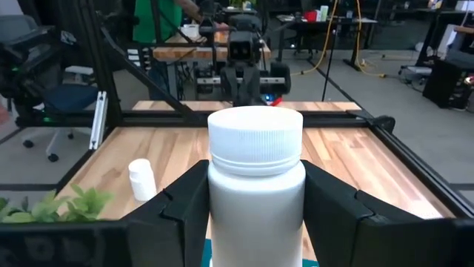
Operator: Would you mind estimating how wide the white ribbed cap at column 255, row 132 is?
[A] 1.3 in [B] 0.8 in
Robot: A
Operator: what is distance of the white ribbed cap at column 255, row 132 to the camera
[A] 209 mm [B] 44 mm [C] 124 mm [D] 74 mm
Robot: D
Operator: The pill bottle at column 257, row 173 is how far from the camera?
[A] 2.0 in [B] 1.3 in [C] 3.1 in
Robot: C
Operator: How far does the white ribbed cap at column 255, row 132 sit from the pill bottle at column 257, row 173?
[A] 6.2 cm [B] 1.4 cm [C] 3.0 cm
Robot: B
